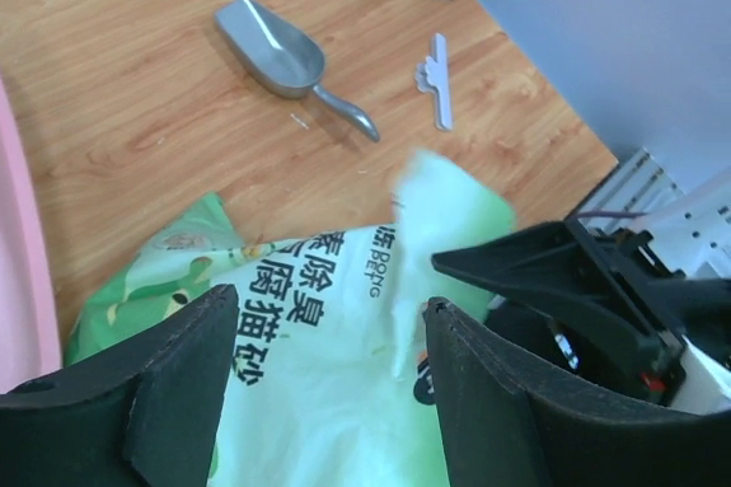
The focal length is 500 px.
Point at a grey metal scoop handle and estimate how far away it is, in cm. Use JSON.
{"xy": [351, 112], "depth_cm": 54.7}
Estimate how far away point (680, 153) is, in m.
0.70
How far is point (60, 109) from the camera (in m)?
0.50
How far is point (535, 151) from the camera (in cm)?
67.4
